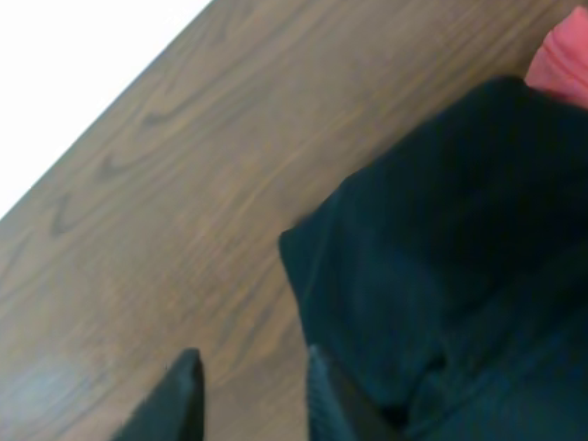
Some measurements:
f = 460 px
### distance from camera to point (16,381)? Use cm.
Around 46.1 cm.

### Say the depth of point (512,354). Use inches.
The depth is 8.4 in.

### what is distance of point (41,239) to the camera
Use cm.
I'd say 50.7 cm.

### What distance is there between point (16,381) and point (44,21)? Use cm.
Just about 37.0 cm.

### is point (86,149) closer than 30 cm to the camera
no

